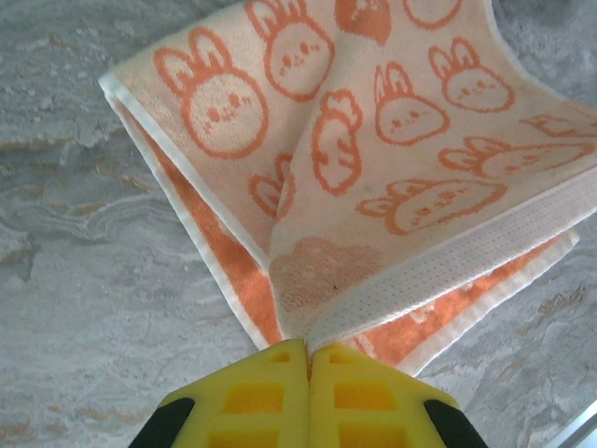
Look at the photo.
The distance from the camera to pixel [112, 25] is 19 centimetres.
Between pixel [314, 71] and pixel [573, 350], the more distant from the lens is pixel [573, 350].
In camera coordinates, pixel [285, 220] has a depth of 19 centimetres.
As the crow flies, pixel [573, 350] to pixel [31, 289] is 36 centimetres.
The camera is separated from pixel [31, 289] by 17 centimetres.
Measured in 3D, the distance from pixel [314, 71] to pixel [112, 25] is 11 centimetres.
